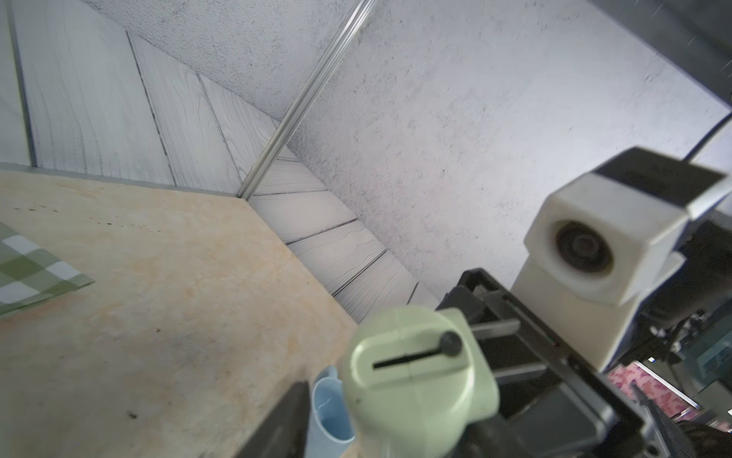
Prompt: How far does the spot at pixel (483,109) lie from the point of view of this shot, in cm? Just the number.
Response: 66.9

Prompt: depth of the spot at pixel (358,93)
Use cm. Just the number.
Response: 74.7

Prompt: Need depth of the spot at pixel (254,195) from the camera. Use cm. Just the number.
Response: 83.4

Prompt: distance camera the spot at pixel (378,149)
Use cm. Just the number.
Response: 75.0

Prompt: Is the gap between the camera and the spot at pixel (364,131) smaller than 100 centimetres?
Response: yes

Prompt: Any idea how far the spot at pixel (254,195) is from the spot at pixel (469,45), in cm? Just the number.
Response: 74.2

